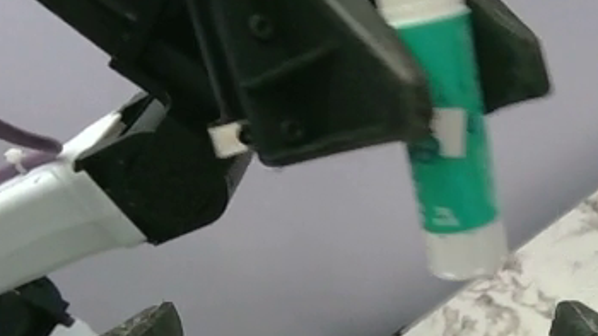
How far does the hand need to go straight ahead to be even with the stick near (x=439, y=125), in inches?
About 1.1 in
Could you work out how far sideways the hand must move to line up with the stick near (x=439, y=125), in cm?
Right: 1.7 cm
